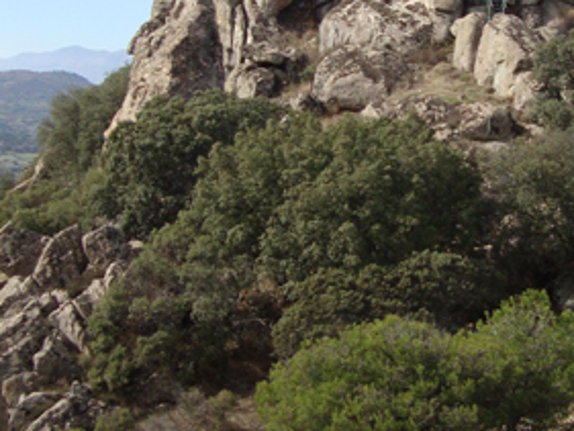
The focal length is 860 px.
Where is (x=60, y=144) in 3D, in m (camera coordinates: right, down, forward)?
(-12.46, -4.10, 49.84)

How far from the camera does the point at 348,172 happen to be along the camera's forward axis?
83.5 ft

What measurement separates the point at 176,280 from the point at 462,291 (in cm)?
873

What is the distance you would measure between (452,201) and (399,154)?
223cm

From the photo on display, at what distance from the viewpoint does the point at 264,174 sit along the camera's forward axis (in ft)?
90.9

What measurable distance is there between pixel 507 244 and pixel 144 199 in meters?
14.0

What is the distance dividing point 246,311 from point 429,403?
38.1 ft

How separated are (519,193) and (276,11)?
21.4 meters

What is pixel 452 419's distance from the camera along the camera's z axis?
53.6ft

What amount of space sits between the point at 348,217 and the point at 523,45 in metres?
14.7

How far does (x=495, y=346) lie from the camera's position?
58.6ft

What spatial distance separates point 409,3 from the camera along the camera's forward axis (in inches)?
1579

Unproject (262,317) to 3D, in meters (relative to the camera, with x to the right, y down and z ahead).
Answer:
(-0.69, 3.17, 27.65)

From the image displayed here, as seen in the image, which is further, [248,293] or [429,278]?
[248,293]

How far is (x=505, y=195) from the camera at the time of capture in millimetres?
26784

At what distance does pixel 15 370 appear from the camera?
25855mm

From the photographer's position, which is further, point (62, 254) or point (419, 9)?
point (419, 9)

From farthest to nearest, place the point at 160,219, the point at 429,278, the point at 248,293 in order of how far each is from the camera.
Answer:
the point at 160,219
the point at 248,293
the point at 429,278

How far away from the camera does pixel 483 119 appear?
105 feet

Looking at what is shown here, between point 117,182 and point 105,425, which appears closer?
point 105,425

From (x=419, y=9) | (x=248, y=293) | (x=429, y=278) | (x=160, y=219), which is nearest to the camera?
(x=429, y=278)

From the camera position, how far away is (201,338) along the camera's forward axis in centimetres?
2570

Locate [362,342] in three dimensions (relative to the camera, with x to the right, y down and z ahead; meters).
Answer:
(1.60, 2.59, 17.93)
